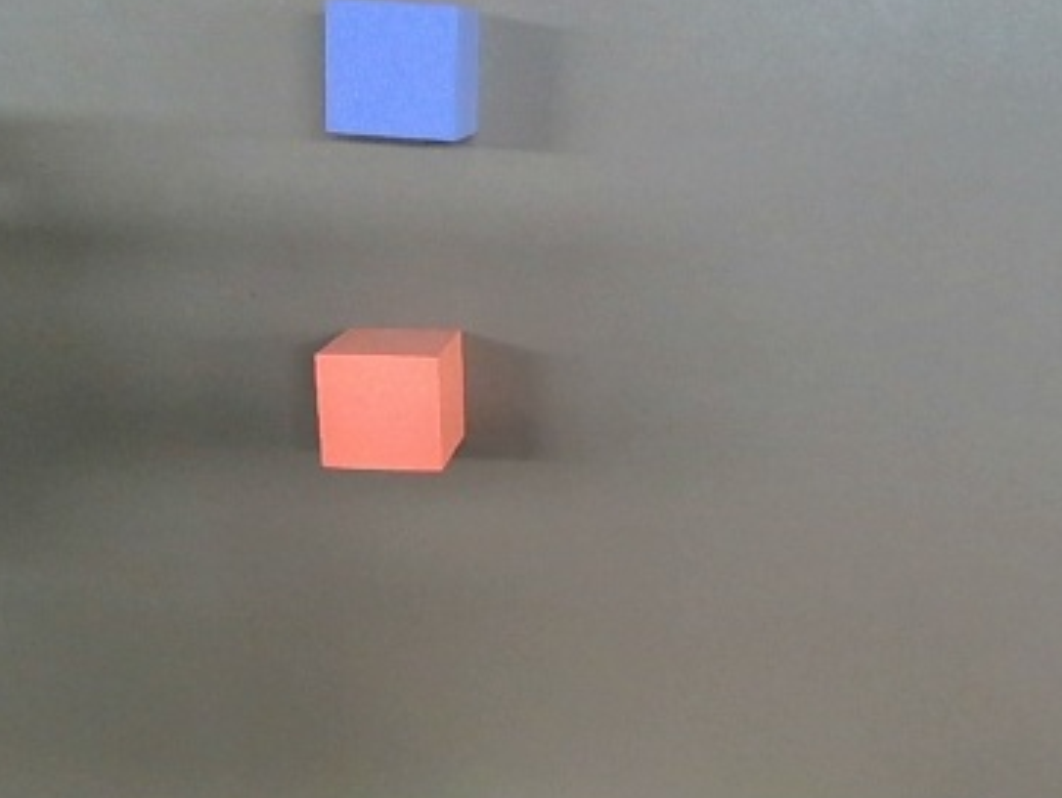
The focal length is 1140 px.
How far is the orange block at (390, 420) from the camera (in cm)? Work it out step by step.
Actual span ≈ 7.4 cm
Edge pixels: (390, 330), (390, 470)
Span in pixels = 470 - 330 = 140 px
Distance from the camera = focal length × actual span / span in pixels = 1140 × 7.4 / 140 = 60.3 cm
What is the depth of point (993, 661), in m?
0.671
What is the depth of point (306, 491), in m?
0.647
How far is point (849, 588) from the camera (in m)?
0.659
